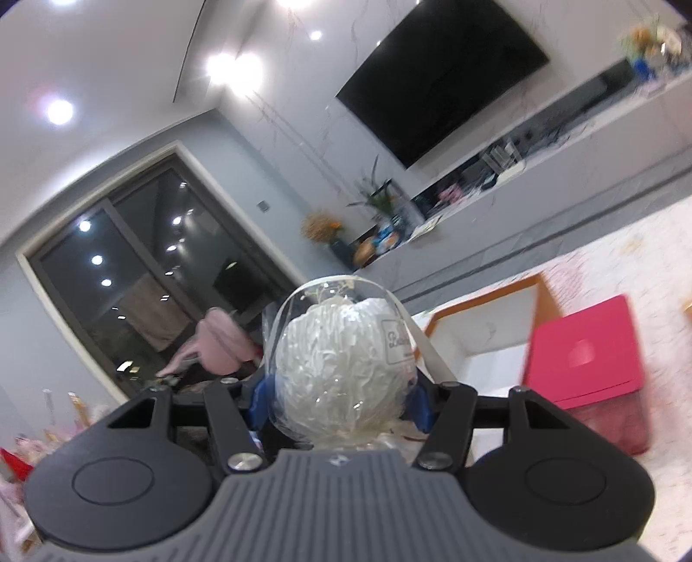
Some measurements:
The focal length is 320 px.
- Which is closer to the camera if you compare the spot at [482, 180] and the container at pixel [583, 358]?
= container at pixel [583, 358]
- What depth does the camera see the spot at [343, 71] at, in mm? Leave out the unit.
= 1749
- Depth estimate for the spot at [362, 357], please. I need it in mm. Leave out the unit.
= 103
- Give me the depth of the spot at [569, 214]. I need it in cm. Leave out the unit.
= 132
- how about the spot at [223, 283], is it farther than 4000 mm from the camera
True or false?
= false
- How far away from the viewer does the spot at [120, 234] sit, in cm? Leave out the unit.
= 206
